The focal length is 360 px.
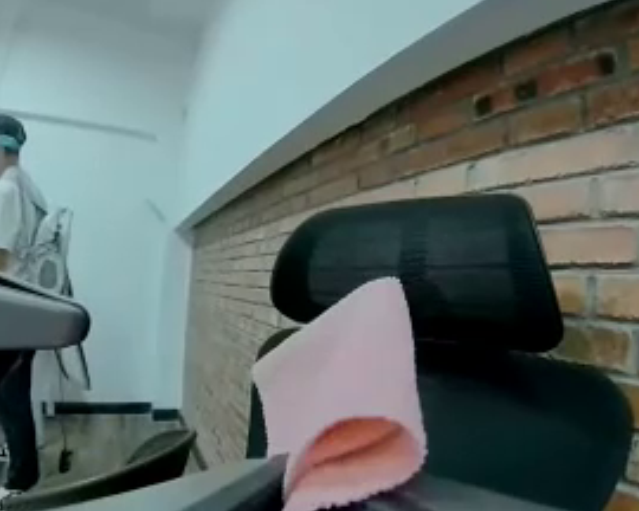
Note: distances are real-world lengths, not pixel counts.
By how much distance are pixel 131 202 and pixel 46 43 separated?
1.470 meters

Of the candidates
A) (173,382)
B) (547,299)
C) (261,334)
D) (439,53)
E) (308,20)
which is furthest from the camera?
(173,382)

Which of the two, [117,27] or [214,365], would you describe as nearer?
[214,365]

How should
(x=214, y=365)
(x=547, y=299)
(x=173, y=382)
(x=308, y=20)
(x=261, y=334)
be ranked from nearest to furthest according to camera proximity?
(x=547, y=299)
(x=308, y=20)
(x=261, y=334)
(x=214, y=365)
(x=173, y=382)

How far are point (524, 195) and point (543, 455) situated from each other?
1.116 feet

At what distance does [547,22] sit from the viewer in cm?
39.3

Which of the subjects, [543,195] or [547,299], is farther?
[543,195]

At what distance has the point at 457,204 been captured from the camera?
1.346 feet

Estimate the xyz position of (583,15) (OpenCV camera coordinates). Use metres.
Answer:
(0.370, -0.338, 0.389)

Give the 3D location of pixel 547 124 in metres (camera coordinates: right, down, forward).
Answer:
(0.320, -0.186, 0.446)

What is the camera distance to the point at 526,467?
0.341 meters

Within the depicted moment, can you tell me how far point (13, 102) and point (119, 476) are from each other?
9.030ft

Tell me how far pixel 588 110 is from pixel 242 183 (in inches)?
44.49

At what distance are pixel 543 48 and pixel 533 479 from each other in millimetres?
578

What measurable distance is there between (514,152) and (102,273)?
2.530 metres

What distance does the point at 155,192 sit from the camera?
2490mm

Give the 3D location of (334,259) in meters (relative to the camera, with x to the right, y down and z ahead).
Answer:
(0.021, 0.005, 0.479)

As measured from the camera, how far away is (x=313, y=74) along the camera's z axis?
2.484 ft

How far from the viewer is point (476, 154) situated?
0.551 metres

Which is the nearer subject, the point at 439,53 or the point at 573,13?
the point at 573,13

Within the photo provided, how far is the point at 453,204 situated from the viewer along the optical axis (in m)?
0.415

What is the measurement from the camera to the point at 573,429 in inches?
12.91

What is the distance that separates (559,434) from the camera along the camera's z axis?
0.335 m
